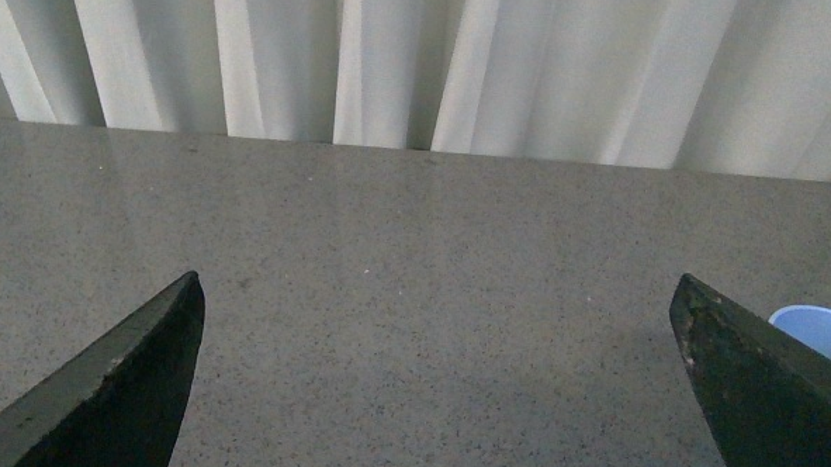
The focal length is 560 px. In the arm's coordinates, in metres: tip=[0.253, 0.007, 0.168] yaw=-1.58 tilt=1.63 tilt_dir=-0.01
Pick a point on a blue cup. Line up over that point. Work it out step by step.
Blue cup: pixel (806, 325)
Spot straight below the gripper: below the picture
Error right in the picture ~ 0.246 m
Error up in the picture ~ 0.170 m
Picture right, in the arm's axes = (cos(yaw), sin(yaw)) = (cos(-1.58), sin(-1.58)) = (-0.009, -1.000)
Picture up, in the arm's axes = (-sin(yaw), cos(yaw)) = (1.000, -0.009)
Move = error right * picture right + error up * picture up = 0.246 * (-0.009, -1.000) + 0.170 * (1.000, -0.009) = (0.168, -0.248) m
Target = tip + move = (0.253, 0.007) + (0.168, -0.248) = (0.421, -0.241) m
Distance to move = sqrt(0.168**2 + (-0.248)**2) = 0.300 m
Lined up to begin with (within 0.02 m)? 0.300 >= 0.02, so no
